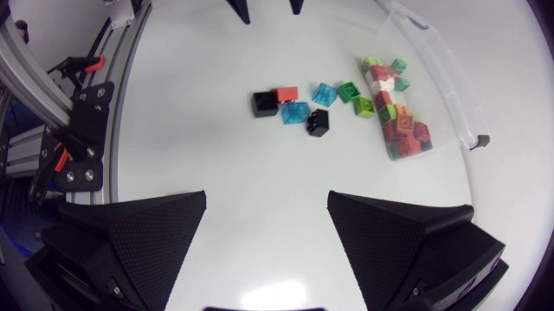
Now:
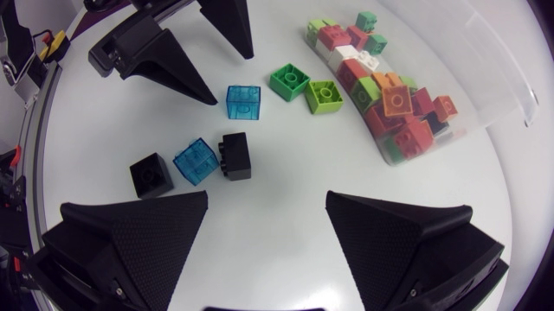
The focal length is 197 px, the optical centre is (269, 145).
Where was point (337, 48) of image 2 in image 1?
[379, 81]
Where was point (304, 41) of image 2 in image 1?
[357, 67]
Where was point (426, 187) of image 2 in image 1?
[409, 183]
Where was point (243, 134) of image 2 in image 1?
[327, 112]
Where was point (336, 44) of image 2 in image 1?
[379, 78]
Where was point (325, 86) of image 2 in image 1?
[367, 101]
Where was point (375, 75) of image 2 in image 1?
[396, 105]
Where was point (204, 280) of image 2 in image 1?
[279, 192]
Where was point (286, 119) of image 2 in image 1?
[341, 113]
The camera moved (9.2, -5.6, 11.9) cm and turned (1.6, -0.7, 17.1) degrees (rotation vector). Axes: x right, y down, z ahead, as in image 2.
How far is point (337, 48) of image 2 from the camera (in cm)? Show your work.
In image 1: (379, 81)
Lens distortion: too large to triangulate
Depth ≈ 21.3 cm
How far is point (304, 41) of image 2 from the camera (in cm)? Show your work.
In image 1: (357, 67)
Lens distortion: too large to triangulate
Depth ≈ 26.7 cm
